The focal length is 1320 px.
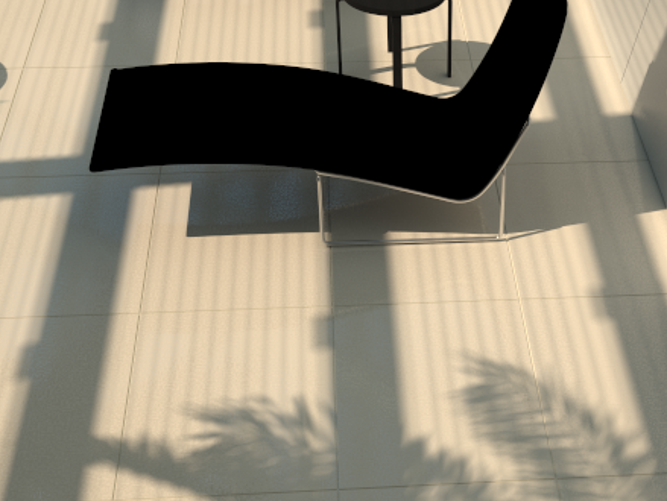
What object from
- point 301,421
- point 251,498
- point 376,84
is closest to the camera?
point 251,498

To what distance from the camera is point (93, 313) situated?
19.2 feet

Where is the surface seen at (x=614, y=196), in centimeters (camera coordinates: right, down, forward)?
(137, -26, 647)

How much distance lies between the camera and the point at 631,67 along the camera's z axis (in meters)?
7.25

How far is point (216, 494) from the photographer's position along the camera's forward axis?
16.1ft

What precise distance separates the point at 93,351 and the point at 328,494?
131 cm

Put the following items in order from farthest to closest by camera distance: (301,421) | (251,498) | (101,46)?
(101,46) → (301,421) → (251,498)

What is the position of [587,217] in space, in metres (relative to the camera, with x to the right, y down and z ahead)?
(1.21, -0.16, 6.32)

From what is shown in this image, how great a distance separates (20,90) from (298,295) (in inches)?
95.6

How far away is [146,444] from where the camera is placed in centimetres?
514

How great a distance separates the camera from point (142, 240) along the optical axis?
20.6 feet

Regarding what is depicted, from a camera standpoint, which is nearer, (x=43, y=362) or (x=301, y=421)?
(x=301, y=421)

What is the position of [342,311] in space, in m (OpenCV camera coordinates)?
(0.04, 0.27, 5.78)

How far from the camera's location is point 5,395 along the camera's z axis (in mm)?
5410

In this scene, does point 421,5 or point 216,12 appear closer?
point 421,5

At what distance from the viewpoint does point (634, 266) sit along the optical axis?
5.99 metres

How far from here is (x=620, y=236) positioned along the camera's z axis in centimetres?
619

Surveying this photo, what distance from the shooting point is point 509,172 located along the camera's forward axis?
21.9 ft

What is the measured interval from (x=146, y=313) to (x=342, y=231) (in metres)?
1.03

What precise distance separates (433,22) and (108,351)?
3.40 metres

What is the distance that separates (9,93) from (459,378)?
131 inches

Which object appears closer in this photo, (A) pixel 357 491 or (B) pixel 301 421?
(A) pixel 357 491

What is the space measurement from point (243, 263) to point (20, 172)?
4.54 feet
